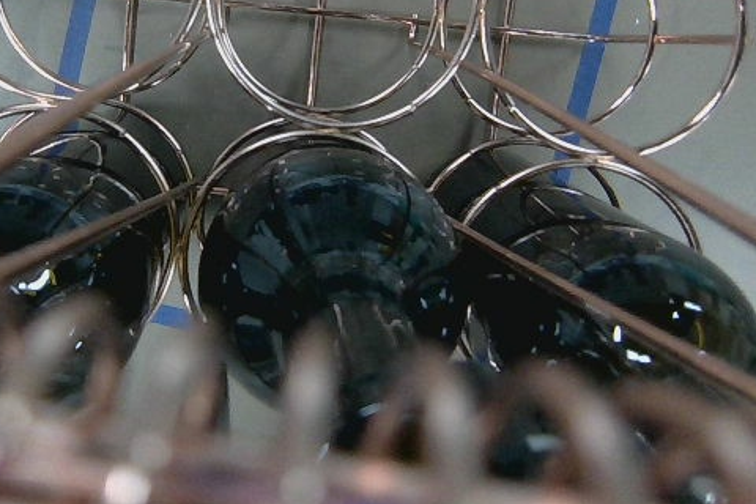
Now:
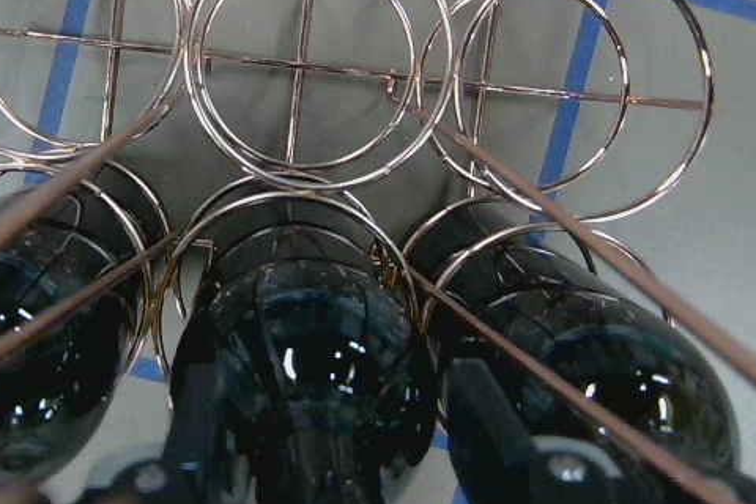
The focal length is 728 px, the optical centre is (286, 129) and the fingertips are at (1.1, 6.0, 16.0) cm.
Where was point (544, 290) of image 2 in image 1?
[571, 225]
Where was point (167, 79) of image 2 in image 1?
[189, 19]
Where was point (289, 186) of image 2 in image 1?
[312, 124]
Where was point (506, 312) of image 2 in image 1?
[533, 248]
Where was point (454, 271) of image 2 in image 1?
[480, 210]
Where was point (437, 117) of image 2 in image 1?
[462, 53]
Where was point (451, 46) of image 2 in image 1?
out of view
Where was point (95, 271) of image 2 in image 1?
[122, 206]
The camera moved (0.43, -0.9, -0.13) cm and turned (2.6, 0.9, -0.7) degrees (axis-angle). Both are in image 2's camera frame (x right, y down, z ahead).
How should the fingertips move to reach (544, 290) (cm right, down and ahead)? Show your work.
Match in image 1: (571, 225)
Lens distortion: small
With the camera's turn undone = (571, 225) rotated by (-2.6, -0.9, 0.7) degrees = (558, 262)
Shift in y = 262 - 290 = -28 px
Pixels from centre = 262 - 129 = 133 px
Depth = (focal length * move down - pixels from centre * move ahead) / shift = (728 * (-0.9) - 133 * (-0.13)) / (-28) = (-655.2 - (-17.29)) / (-28) = -637.91 / (-28) = 22.8 cm
Right of the camera = (x - centre x) * depth / focal length = (544 - 286) * 22.8 / 728 = 8.1 cm
Down from the camera = (y - centre y) * depth / focal length = (290 - 129) * 22.8 / 728 = 5.0 cm
From the fingertips = (right, down, depth) - fingertips = (8.1, 5.0, 22.8) - (1.1, 6.0, 16.0) = (7.0, -1.0, 6.8) cm
Between the fingers? no
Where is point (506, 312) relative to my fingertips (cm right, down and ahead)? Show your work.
Match in image 1: (533, 248)
Lens distortion: small
With the camera's turn undone = (533, 248) rotated by (-2.6, -0.9, 0.7) degrees = (521, 284)
Shift in y = 284 - 312 = -28 px
Pixels from centre = 284 - 129 = 155 px
Depth = (focal length * move down - pixels from centre * move ahead) / shift = (728 * (-0.9) - 155 * (-0.13)) / (-28) = (-655.2 - (-20.15)) / (-28) = -635.05 / (-28) = 22.7 cm
Right of the camera = (x - centre x) * depth / focal length = (506 - 286) * 22.7 / 728 = 6.9 cm
Down from the camera = (y - centre y) * depth / focal length = (312 - 129) * 22.7 / 728 = 5.7 cm
From the fingertips = (right, down, depth) - fingertips = (6.9, 5.7, 22.7) - (1.1, 6.0, 16.0) = (5.8, -0.3, 6.7) cm
Between the fingers? no
